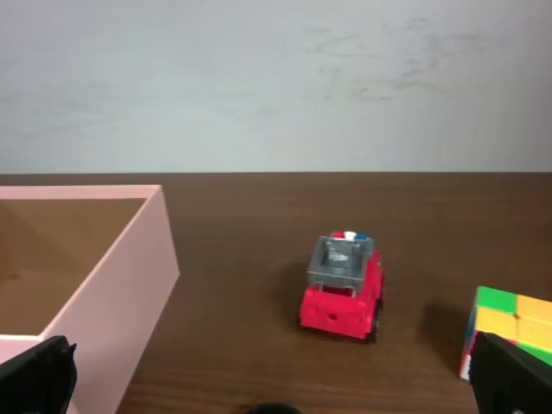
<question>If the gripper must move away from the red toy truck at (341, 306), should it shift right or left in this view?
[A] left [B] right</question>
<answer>[A] left</answer>
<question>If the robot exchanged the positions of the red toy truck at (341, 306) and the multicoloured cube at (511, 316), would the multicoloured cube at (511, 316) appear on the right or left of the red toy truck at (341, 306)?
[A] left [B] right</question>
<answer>[A] left</answer>
